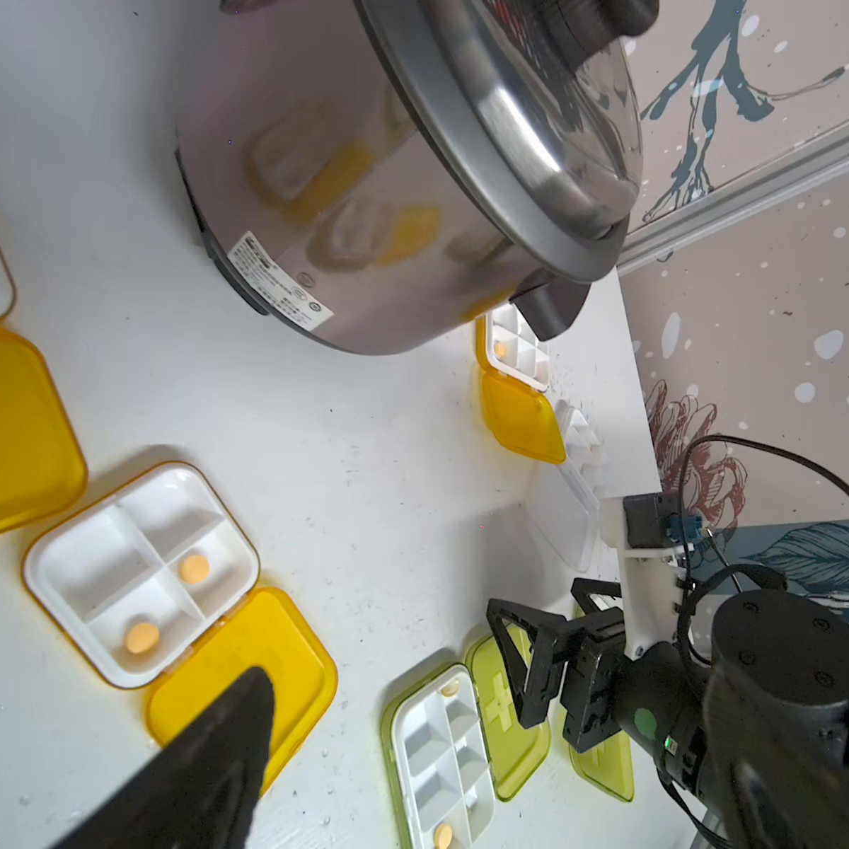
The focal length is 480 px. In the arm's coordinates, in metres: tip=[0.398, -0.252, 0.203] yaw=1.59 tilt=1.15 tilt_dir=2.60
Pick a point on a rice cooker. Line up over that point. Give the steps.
Rice cooker: at (412, 143)
Where the gripper would land: (169, 662)
Error right in the picture ≈ -0.012 m, after correcting for the viewing angle (in raw pixels, the point is right of the landing spot)
Error up in the picture ≈ 0.152 m
Picture right, in the arm's axes = (cos(yaw), sin(yaw)) = (cos(1.59), sin(1.59)) = (-0.019, 1.000)
Picture up, in the arm's axes = (-sin(yaw), cos(yaw)) = (-1.000, -0.019)
Move = error right × picture right + error up × picture up = -0.012 × (-0.019, 1.000) + 0.152 × (-1.000, -0.019) = (-0.152, -0.015) m
Target = tip + move = (0.398, -0.252) + (-0.152, -0.015) = (0.246, -0.267) m
Distance to move = √((-0.152)² + (-0.015)²) = 0.153 m
Already lined up (within 0.02 m)? 0.153 ≥ 0.02, so no
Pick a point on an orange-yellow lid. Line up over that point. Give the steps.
Orange-yellow lid: at (265, 634)
Where the gripper would land: (169, 662)
Error right in the picture ≈ 0.044 m
Error up in the picture ≈ 0.010 m
Picture right, in the arm's axes = (cos(yaw), sin(yaw)) = (cos(1.59), sin(1.59)) = (-0.019, 1.000)
Picture up, in the arm's axes = (-sin(yaw), cos(yaw)) = (-1.000, -0.019)
Move = error right × picture right + error up × picture up = 0.044 × (-0.019, 1.000) + 0.010 × (-1.000, -0.019) = (-0.011, 0.044) m
Target = tip + move = (0.398, -0.252) + (-0.011, 0.044) = (0.387, -0.208) m
Distance to move = √((-0.011)² + 0.044²) = 0.045 m
Already lined up (within 0.02 m)? 0.045 ≥ 0.02, so no
